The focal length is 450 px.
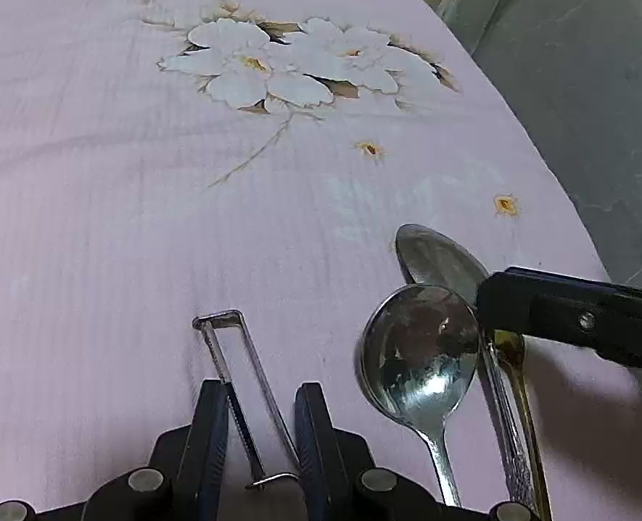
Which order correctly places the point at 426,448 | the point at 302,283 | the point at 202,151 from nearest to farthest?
the point at 426,448, the point at 302,283, the point at 202,151

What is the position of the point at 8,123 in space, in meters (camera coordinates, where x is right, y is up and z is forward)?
(-0.142, 0.067, 0.164)

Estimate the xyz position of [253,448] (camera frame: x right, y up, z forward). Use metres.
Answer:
(-0.018, -0.053, 0.118)

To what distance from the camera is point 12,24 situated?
209mm

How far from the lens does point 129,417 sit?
0.113 metres

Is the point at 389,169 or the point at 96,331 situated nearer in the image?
the point at 96,331

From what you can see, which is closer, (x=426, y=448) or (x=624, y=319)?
(x=624, y=319)

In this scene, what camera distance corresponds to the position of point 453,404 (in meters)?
0.137

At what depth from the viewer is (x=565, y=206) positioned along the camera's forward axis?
23.5 centimetres

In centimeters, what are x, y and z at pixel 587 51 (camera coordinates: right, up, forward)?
(47.0, 35.8, 60.9)

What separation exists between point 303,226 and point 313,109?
8.4cm

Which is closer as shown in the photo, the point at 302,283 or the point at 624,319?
the point at 624,319

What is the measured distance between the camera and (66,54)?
203 mm

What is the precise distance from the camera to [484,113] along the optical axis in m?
0.266

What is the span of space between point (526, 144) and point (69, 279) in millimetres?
267

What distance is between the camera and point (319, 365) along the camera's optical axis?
0.138 metres

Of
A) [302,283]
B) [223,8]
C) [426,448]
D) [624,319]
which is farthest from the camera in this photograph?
[223,8]

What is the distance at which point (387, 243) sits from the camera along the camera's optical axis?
17.4cm

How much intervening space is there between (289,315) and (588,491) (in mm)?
139

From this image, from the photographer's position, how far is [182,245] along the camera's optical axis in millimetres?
149

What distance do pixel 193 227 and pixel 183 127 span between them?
0.193 feet

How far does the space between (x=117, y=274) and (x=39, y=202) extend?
0.048 metres

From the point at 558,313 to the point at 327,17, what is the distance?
26.3 cm
